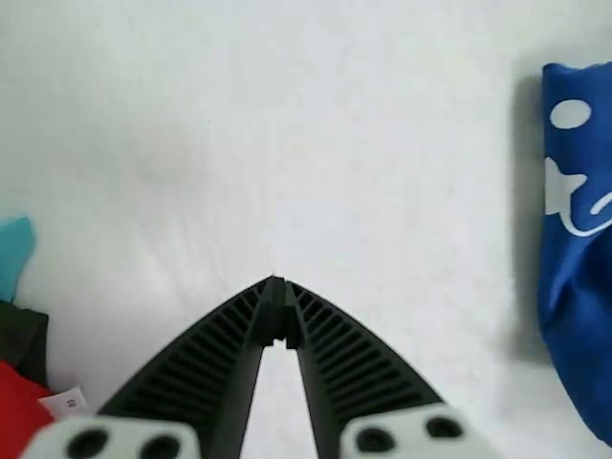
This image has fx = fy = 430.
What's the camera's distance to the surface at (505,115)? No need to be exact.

Maybe 17 centimetres.

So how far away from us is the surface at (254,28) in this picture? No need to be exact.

Looks like 16 centimetres.

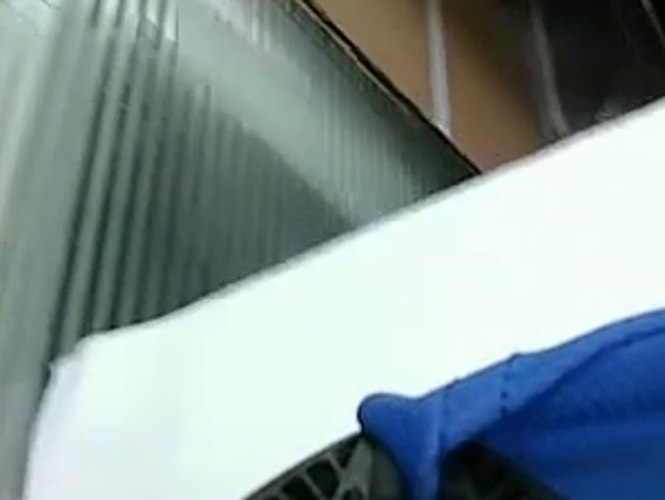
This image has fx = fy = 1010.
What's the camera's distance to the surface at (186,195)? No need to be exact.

Maybe 97 centimetres.

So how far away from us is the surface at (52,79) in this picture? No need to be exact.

Looks like 89 centimetres.

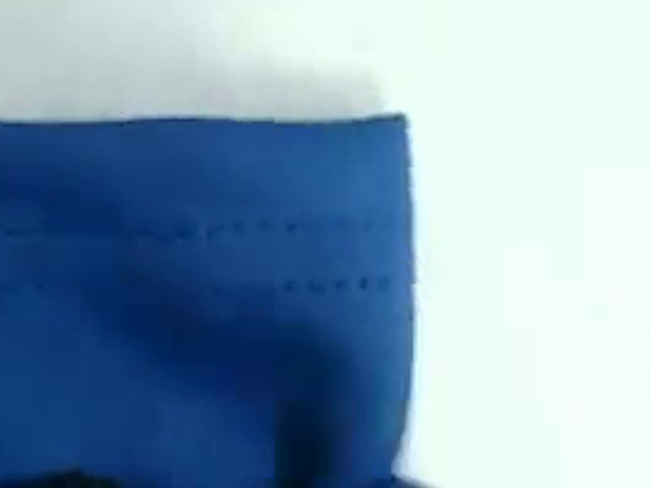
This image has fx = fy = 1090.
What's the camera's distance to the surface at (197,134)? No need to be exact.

Maybe 12 centimetres.

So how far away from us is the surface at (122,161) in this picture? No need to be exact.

Looks like 12 centimetres.

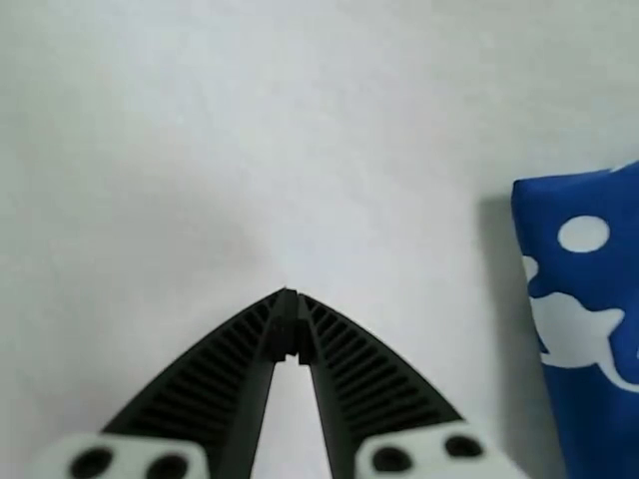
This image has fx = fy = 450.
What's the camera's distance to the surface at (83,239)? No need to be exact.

Maybe 15 centimetres.

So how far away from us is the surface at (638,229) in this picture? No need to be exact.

Looks like 12 centimetres.

